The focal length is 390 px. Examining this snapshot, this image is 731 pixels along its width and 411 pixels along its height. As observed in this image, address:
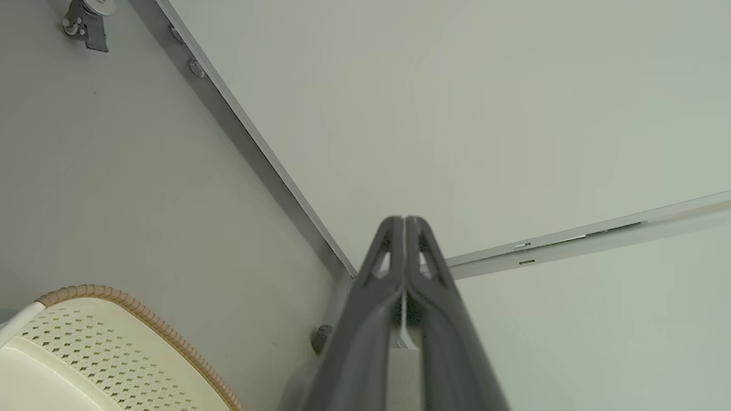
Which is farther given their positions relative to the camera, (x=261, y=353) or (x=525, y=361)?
(x=525, y=361)

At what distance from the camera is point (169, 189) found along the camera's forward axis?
2.123 ft

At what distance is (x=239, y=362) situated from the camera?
675 millimetres

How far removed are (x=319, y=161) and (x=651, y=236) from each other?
710mm

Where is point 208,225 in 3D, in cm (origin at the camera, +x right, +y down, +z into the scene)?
(-27.1, 3.4, 69.9)

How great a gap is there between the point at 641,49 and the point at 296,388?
853 millimetres

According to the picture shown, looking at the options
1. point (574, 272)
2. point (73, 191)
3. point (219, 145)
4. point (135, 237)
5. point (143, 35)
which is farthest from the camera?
point (574, 272)

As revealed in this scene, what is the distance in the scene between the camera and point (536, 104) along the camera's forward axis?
655 millimetres

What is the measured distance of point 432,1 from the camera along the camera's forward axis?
581 millimetres

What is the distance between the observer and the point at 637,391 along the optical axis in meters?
1.120

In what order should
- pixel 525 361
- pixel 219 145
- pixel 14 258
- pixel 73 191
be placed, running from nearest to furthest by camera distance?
pixel 14 258 → pixel 73 191 → pixel 219 145 → pixel 525 361

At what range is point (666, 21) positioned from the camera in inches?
21.34

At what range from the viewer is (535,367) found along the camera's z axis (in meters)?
1.113

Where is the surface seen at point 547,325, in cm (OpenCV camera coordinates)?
(47.8, 31.7, 99.4)

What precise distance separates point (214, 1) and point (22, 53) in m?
0.266

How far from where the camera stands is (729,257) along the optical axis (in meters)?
0.772

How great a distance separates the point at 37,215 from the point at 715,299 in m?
1.285

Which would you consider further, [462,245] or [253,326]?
[462,245]

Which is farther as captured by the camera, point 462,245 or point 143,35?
point 462,245

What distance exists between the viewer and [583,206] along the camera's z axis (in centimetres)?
76.9

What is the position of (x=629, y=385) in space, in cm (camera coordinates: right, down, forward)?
(79.3, 54.2, 110.6)

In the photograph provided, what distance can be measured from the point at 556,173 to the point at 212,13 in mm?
665

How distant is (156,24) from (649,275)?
1.132m
